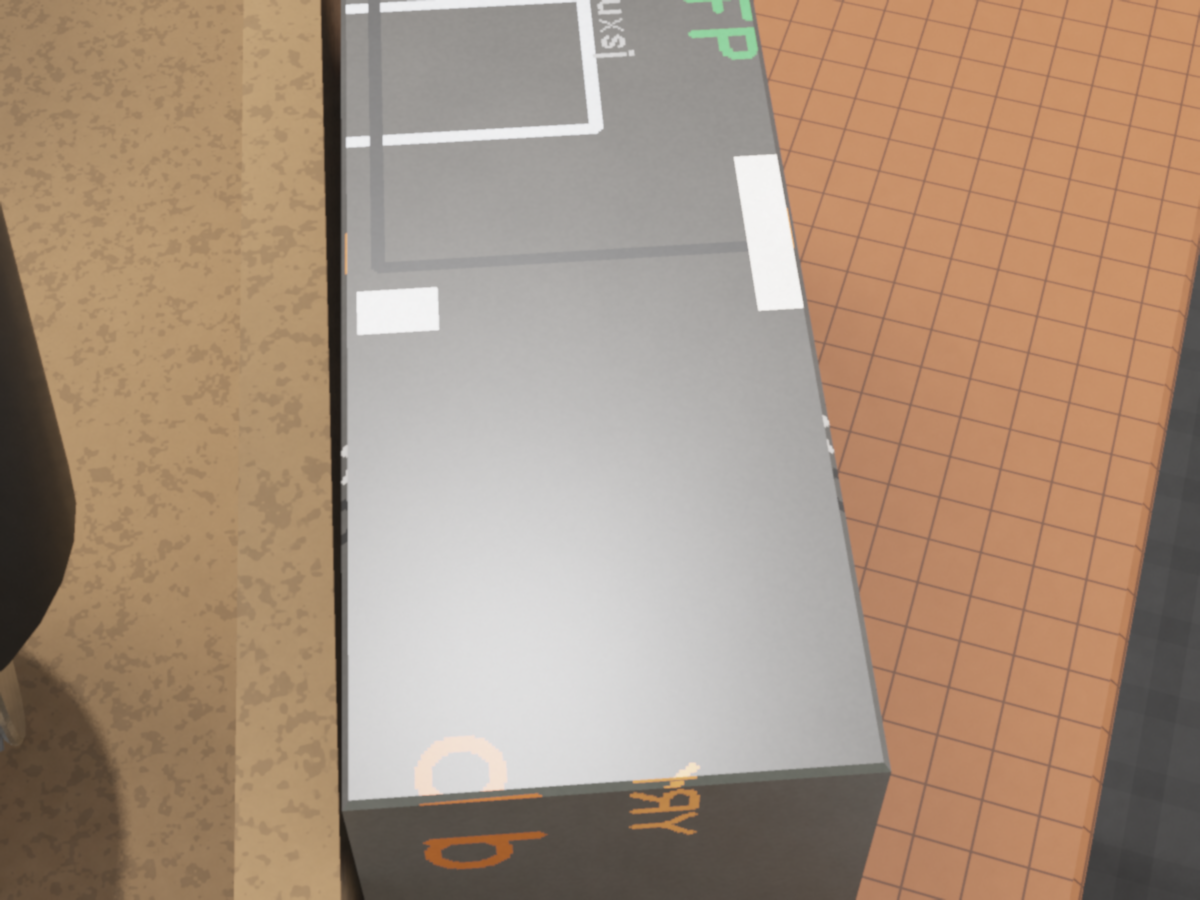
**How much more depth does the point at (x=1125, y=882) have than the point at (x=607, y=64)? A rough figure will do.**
~92 centimetres

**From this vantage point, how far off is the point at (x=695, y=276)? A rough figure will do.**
~25 centimetres

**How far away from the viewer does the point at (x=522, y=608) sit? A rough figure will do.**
~22 centimetres

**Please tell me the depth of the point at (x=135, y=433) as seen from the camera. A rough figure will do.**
~34 centimetres

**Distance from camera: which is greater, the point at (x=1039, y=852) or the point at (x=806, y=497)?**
the point at (x=1039, y=852)

